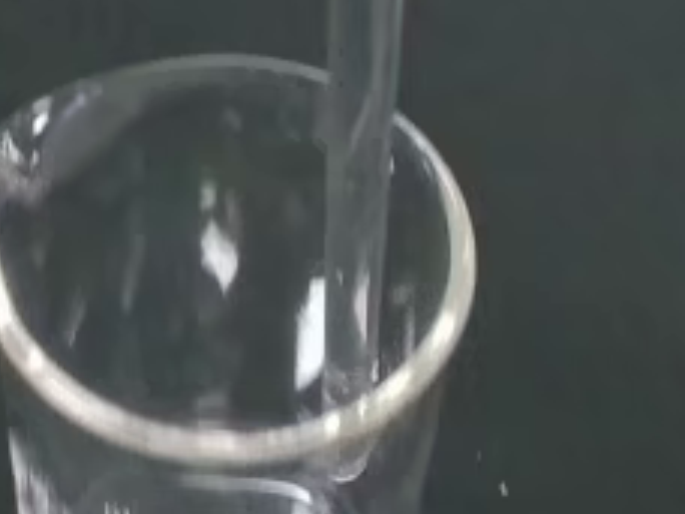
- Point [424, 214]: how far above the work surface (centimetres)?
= 9.2
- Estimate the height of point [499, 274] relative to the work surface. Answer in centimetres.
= 0.0
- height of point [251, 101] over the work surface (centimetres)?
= 9.1
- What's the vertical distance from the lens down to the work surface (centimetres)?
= 29.2
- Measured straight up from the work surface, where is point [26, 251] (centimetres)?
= 8.3
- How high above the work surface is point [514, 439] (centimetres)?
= 0.0
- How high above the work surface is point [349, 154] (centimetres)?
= 8.7
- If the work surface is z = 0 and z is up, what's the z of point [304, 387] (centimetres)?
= 3.7
